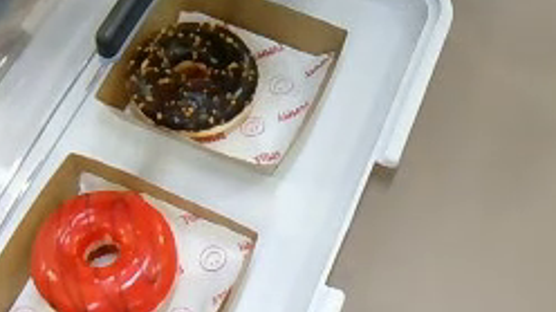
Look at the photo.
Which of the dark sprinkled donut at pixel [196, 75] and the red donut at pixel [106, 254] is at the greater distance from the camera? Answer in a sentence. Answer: Checking the dark sprinkled donut at pixel [196, 75] against the red donut at pixel [106, 254], the farther from the camera turns out to be the dark sprinkled donut.
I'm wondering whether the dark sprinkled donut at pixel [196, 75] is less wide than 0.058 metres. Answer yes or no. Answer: No.
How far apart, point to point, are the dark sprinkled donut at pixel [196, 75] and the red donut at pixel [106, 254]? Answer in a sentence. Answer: The dark sprinkled donut at pixel [196, 75] and the red donut at pixel [106, 254] sit about 0.147 metres from each other.
